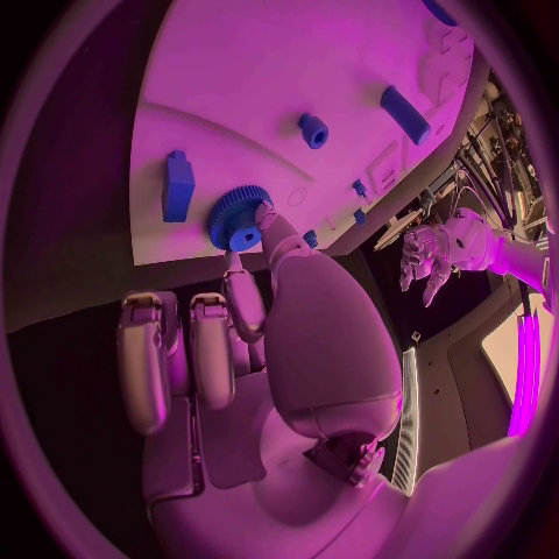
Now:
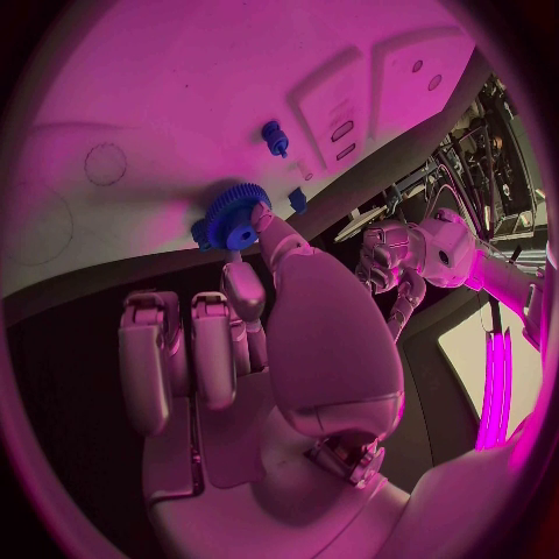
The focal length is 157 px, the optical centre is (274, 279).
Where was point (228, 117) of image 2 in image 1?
[344, 180]
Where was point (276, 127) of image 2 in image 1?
[360, 182]
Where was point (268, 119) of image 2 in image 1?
[357, 178]
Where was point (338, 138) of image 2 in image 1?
[385, 179]
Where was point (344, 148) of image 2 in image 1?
[388, 182]
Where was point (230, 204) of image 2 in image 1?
moved
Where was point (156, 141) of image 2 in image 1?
[318, 189]
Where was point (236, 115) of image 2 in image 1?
[347, 179]
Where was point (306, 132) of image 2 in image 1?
[370, 179]
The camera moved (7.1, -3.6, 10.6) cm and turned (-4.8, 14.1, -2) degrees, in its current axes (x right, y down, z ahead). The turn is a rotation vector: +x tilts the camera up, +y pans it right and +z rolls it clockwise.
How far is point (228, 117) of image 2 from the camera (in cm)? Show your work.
In image 1: (344, 180)
Lens distortion: too large to triangulate
Depth by eye ≈ 6.7 cm
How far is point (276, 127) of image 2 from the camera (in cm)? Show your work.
In image 1: (360, 182)
Lens distortion: too large to triangulate
Depth by eye ≈ 8.5 cm
